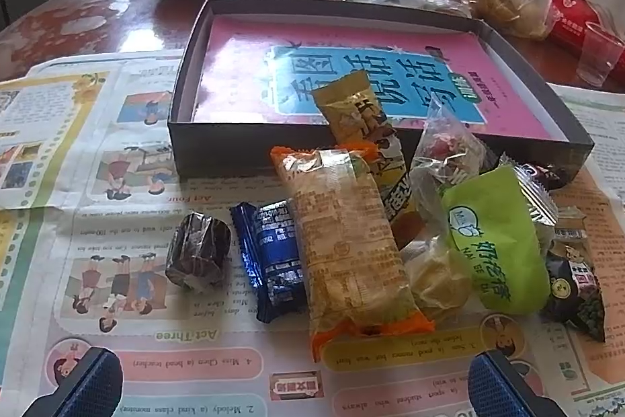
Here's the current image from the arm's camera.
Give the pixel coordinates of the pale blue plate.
I can't find the pale blue plate in this picture.
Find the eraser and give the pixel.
I don't see the eraser anywhere in the frame.
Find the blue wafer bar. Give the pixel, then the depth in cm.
(x=274, y=261), 19 centimetres
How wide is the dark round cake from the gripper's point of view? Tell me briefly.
Around 3 centimetres across.
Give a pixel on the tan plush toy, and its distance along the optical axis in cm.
I can't tell, because I don't see any tan plush toy.
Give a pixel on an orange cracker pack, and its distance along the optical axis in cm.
(x=348, y=244), 16 centimetres
